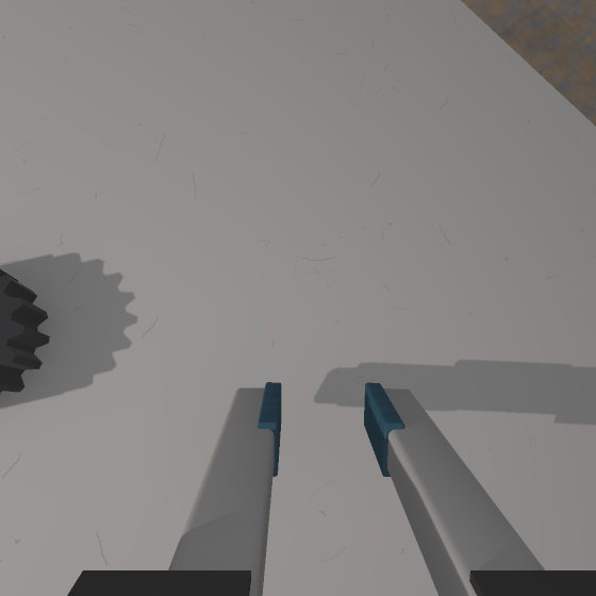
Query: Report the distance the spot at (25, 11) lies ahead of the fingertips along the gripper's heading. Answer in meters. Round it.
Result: 0.08 m
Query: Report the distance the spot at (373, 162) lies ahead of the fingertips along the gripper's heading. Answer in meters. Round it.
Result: 0.07 m
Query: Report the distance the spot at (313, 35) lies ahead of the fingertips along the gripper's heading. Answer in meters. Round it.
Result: 0.10 m
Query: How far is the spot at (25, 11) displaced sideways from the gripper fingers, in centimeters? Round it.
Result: left: 13 cm
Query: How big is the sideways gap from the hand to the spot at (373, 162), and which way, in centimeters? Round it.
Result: right: 3 cm
